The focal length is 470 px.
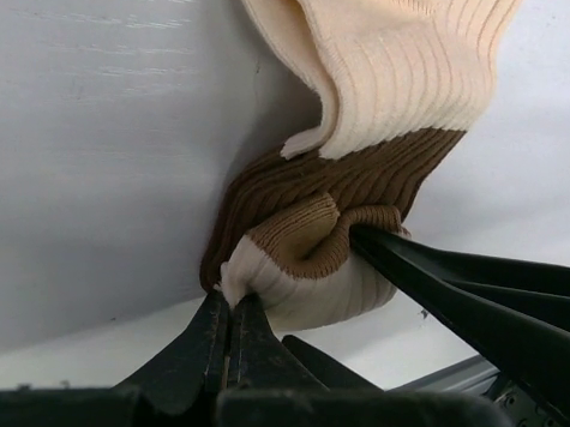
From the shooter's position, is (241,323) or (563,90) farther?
(563,90)

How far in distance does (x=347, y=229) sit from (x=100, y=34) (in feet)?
0.289

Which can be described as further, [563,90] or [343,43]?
[563,90]

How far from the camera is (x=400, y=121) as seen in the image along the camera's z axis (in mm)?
121

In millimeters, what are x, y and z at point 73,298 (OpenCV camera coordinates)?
(-59, 23, 125)

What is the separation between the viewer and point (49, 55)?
91 millimetres

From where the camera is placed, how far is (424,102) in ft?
0.399

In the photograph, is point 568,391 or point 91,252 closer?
point 568,391

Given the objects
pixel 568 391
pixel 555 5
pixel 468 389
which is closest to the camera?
pixel 568 391

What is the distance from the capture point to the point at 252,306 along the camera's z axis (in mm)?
125

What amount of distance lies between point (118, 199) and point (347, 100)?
60 millimetres

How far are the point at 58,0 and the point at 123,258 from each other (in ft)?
0.215

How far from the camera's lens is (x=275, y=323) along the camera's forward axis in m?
0.144

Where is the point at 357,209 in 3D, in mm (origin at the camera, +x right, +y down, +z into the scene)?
(22, -1, 151)

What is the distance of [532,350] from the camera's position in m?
0.107

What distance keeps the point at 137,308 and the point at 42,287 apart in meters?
0.031

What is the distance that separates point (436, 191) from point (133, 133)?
0.423ft

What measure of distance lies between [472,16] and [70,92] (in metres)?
0.105

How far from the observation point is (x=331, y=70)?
0.339ft

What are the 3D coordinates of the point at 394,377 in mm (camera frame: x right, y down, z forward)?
(68, 102, 291)

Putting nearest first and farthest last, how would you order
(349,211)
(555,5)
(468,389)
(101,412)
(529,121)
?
(101,412)
(349,211)
(555,5)
(529,121)
(468,389)

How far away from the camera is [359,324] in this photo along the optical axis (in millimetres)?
226

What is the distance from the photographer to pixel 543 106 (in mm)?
203
